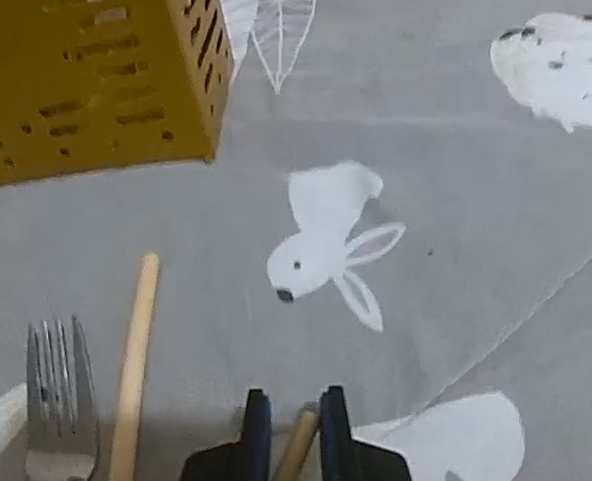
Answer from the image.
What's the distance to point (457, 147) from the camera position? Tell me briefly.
Judging by eye, point (457, 147) is 193 millimeters from the camera.
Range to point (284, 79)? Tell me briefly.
The z-distance from the camera to point (284, 79) is 236 millimeters.
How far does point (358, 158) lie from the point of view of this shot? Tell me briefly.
In camera coordinates, point (358, 158) has a depth of 196 millimeters.
